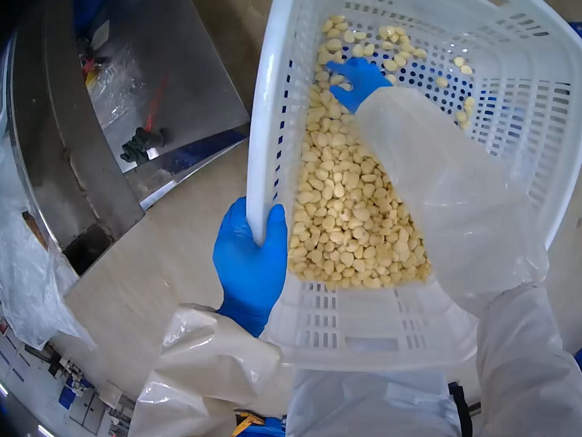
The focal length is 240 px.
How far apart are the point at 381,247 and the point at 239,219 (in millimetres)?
325

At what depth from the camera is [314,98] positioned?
434 millimetres

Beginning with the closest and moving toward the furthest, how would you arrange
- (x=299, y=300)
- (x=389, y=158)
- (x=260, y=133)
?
(x=260, y=133)
(x=389, y=158)
(x=299, y=300)

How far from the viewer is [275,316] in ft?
1.369

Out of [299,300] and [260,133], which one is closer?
[260,133]

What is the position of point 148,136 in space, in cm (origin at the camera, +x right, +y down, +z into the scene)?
(-49.8, -27.9, 69.9)

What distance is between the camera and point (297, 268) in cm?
51.5

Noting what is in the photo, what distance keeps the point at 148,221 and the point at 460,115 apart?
1377 millimetres

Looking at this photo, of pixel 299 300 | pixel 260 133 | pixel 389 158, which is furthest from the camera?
pixel 299 300

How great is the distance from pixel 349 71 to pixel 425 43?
21.9cm

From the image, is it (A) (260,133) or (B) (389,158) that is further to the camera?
(B) (389,158)

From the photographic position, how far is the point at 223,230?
9.44 inches

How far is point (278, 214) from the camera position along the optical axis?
253mm

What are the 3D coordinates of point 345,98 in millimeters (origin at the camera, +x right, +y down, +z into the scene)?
(79, -189, 343)

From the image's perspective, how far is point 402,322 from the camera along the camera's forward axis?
1.363 feet

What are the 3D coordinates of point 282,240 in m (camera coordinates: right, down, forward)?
(-0.009, 0.022, 0.246)

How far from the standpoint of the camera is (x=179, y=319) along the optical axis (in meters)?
0.223

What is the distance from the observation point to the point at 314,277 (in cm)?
50.0

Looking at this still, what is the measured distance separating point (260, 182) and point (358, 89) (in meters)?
0.244

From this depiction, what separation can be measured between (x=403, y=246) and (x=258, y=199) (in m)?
0.356

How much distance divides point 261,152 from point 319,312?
344 mm

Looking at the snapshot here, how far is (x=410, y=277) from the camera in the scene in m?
0.508
